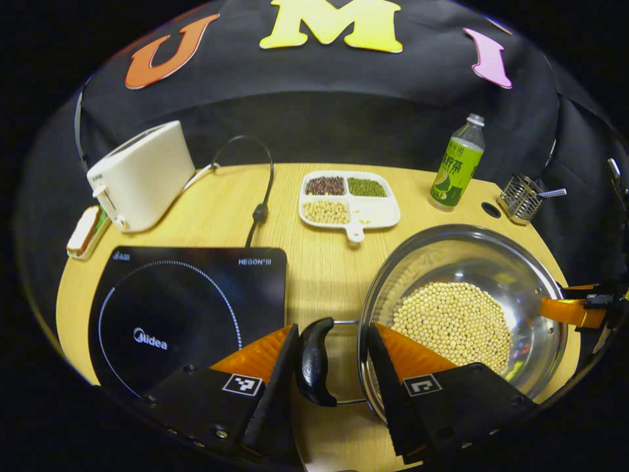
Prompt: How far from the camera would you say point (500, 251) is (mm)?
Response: Approx. 177 mm.

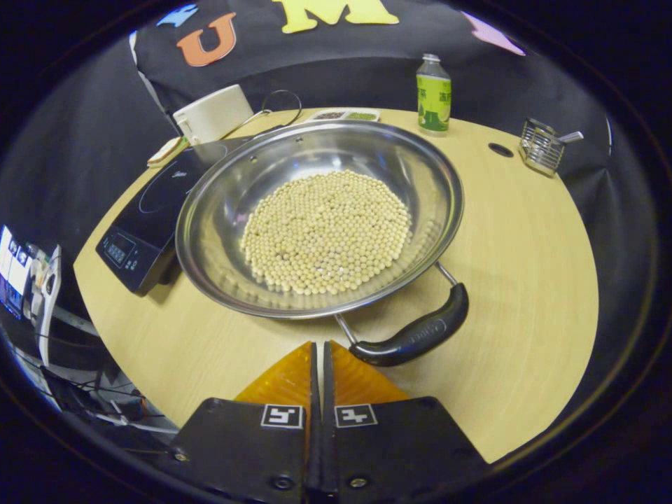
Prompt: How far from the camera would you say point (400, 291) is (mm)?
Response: Approx. 202 mm.

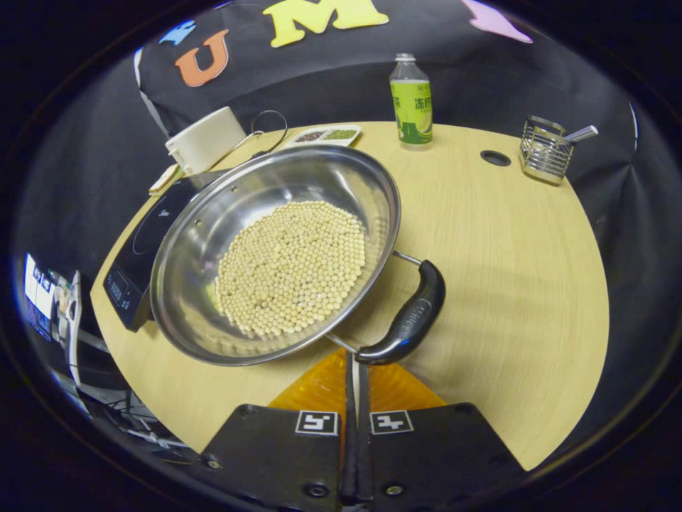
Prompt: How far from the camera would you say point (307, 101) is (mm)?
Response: Approx. 550 mm.

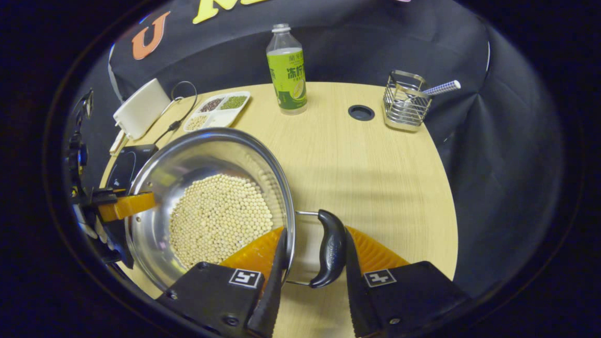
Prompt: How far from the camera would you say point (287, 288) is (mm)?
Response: Approx. 154 mm.

